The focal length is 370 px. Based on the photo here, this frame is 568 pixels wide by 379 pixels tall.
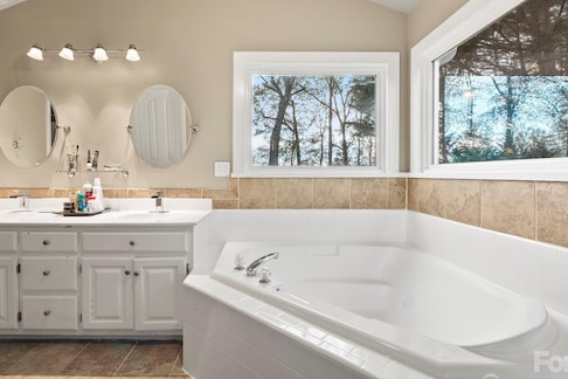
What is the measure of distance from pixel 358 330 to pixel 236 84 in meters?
2.04

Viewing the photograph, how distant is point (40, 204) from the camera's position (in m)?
2.81

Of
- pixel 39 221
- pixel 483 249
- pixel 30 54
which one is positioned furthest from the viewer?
pixel 30 54

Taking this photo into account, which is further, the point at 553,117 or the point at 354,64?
the point at 354,64

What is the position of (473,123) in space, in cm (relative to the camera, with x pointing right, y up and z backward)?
(111, 39, -215)

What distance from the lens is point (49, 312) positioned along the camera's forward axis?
2265 mm

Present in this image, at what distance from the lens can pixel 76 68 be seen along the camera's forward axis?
109 inches

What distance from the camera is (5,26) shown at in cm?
276

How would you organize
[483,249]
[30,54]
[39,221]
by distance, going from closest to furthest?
1. [483,249]
2. [39,221]
3. [30,54]

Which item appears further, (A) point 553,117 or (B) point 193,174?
(B) point 193,174

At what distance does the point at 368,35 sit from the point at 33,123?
2.66 meters

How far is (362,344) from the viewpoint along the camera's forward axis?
123cm

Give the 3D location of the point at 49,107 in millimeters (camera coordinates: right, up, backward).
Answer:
(-1799, 635, -2784)

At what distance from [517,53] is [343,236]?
63.5 inches

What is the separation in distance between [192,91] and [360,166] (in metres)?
1.42

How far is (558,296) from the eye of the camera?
4.68 feet

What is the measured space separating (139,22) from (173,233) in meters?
1.67

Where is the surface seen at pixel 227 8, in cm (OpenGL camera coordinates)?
(-43, 138, -274)

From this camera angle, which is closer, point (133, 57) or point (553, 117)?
point (553, 117)

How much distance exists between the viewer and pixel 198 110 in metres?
2.79

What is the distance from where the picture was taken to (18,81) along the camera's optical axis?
2786mm

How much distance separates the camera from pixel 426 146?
264 centimetres

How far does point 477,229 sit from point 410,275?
538mm
